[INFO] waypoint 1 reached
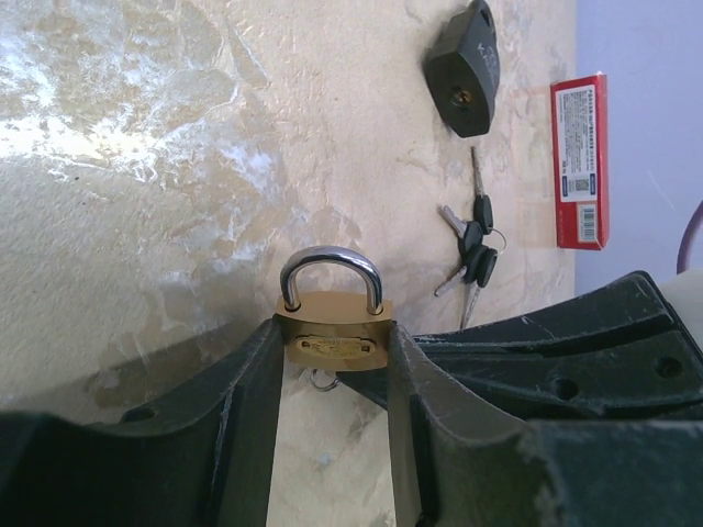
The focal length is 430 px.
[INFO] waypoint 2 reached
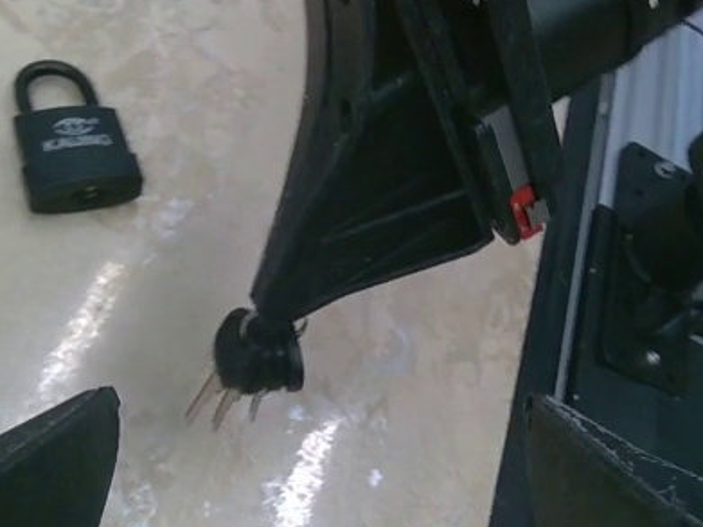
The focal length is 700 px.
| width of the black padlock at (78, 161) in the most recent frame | 2 inches |
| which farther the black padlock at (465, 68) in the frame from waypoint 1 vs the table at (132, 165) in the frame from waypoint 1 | the black padlock |
